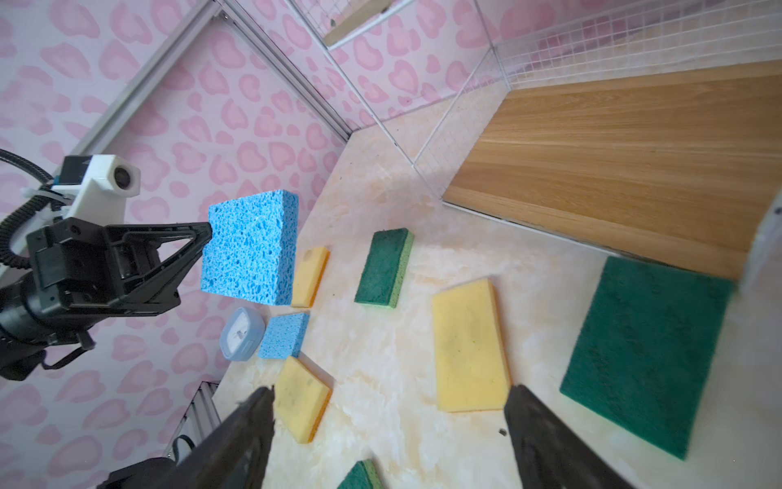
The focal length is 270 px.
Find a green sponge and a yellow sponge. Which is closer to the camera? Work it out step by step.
Green sponge: pixel (639, 365), depth ≈ 19.1 cm
Yellow sponge: pixel (473, 377), depth ≈ 25.6 cm
Depths: 19.1 < 25.6
Closer to the camera: green sponge
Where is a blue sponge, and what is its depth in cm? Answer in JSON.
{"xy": [251, 248], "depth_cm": 21.4}
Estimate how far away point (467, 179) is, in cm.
38.9
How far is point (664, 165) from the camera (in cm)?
24.3
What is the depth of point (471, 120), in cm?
46.8
